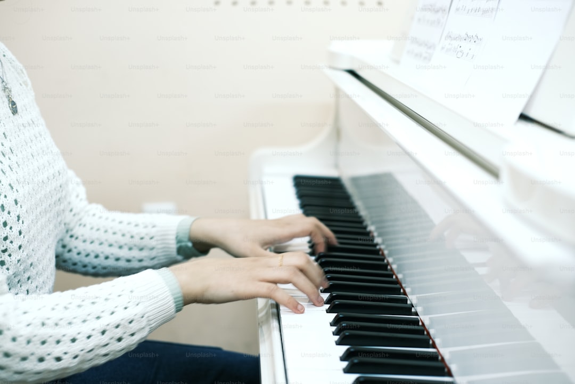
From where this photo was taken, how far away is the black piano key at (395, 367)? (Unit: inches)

26.5in

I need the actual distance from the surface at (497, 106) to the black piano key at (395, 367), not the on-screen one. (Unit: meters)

0.268m

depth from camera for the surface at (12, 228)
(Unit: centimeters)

71.4cm

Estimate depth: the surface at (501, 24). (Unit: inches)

28.8in

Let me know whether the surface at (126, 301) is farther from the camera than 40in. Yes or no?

No

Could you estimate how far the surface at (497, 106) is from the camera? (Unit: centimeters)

70.5cm

